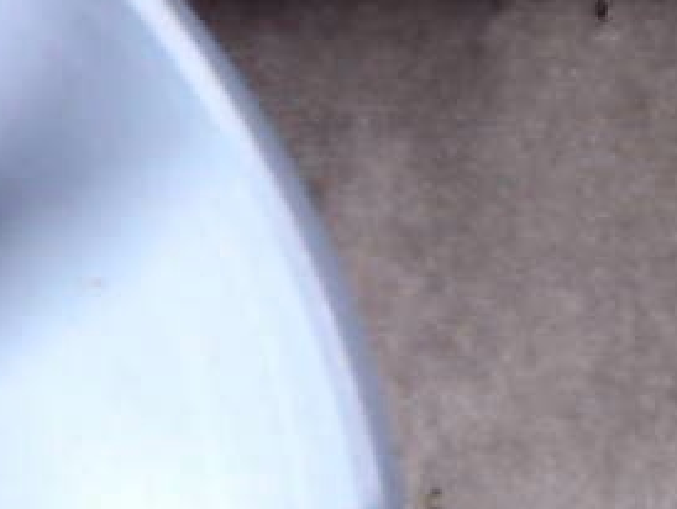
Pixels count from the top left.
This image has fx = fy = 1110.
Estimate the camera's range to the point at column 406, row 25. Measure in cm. Approx. 26.0cm.
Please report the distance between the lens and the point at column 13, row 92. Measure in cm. Approx. 15.7cm.
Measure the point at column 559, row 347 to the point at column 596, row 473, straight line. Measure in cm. Approx. 2.8cm.
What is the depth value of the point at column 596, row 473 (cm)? Approx. 23.3cm.
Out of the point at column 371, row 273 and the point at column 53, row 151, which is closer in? The point at column 53, row 151.
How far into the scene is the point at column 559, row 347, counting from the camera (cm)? Approx. 23.8cm.
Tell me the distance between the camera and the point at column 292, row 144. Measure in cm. Approx. 27.4cm.
